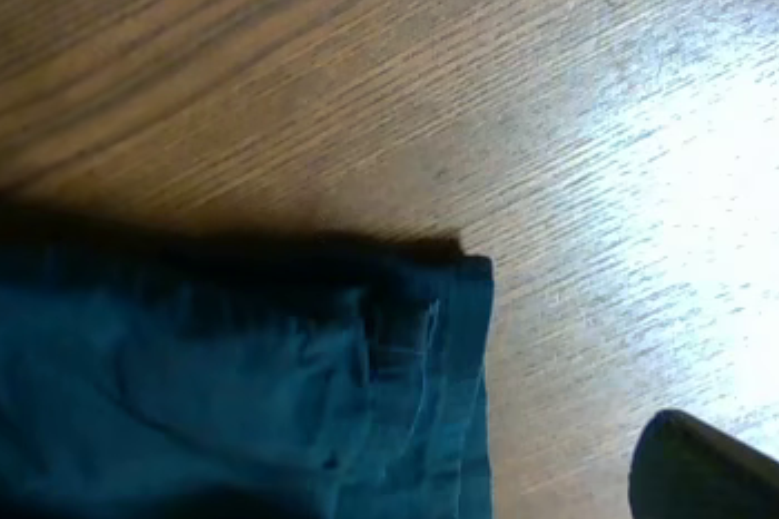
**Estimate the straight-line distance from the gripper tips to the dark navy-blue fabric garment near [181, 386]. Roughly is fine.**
Estimated at 4 in.

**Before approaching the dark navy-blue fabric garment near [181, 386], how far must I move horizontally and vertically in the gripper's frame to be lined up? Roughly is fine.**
The gripper should go 1 in to the left and 2 in down.

